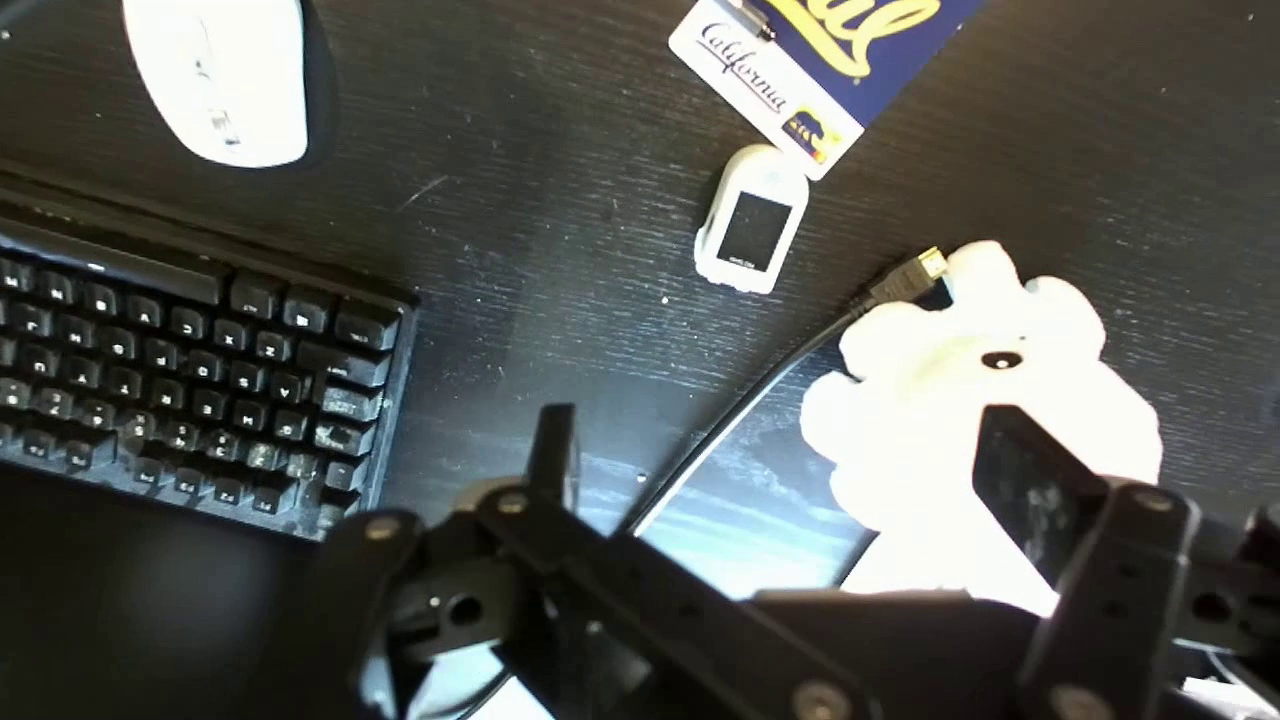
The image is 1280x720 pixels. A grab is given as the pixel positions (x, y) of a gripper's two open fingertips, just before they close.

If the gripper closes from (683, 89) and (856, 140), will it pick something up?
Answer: No

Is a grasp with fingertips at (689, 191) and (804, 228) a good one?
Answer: Yes

